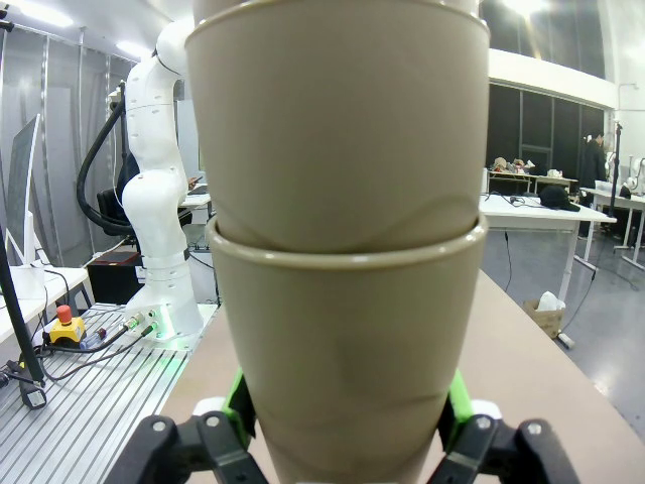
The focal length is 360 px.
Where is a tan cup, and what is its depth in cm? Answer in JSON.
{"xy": [348, 340], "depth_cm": 7.6}
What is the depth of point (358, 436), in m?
0.091
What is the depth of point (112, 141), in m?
3.761
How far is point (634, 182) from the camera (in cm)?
332.9
